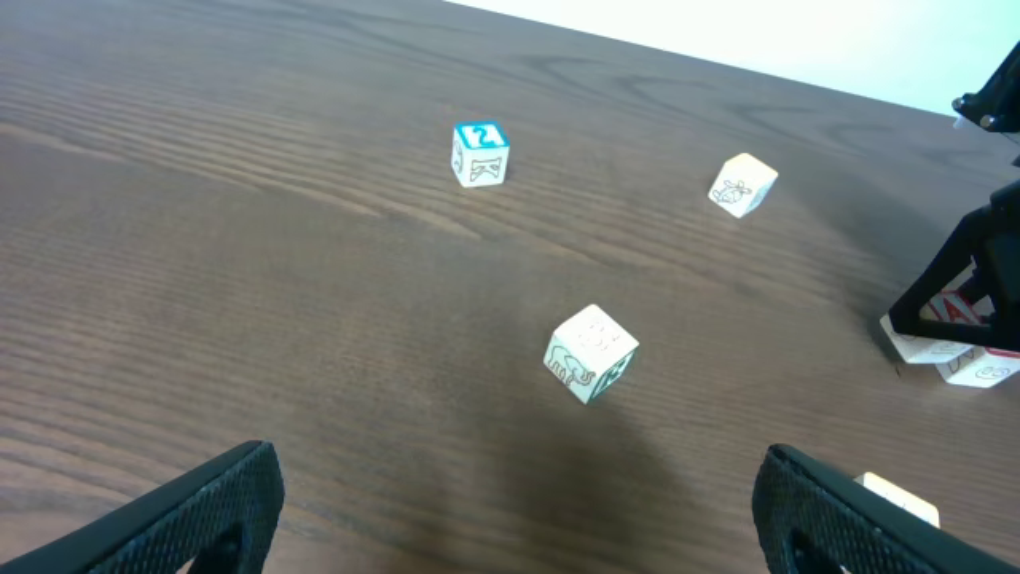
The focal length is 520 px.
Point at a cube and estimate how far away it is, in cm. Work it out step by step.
Pixel: (590, 353)
Opposite edges: (560, 380), (616, 324)
Size in pixels = √((616 − 560)² + (380 − 324)²) = 79 px
Physical size ≈ 3.8 cm
Distance from the camera = focal length × physical size / size in pixels = 520 × 3.8 / 79 = 25.0 cm
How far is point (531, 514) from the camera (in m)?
0.213
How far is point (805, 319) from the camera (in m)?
0.314
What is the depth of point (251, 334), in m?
0.246
